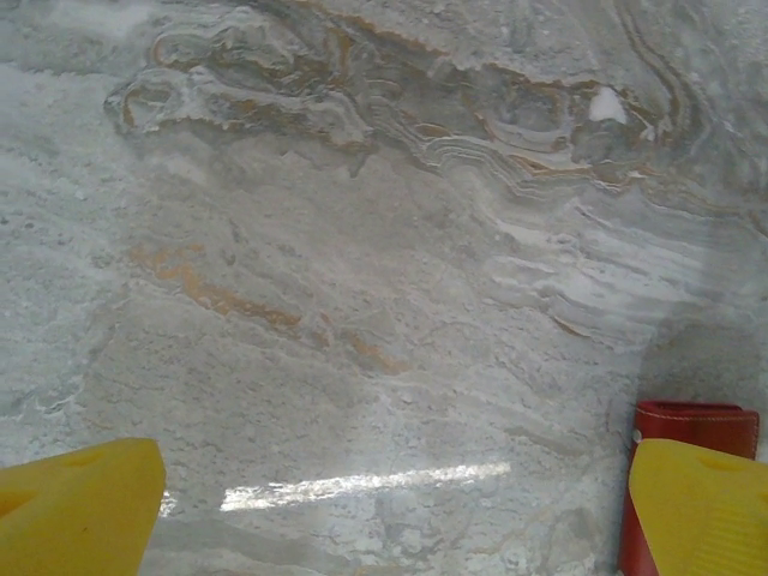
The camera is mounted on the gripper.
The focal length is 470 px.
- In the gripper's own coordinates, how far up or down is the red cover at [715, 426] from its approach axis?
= 0.090 m down
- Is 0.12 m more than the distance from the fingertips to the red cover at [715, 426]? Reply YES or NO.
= NO
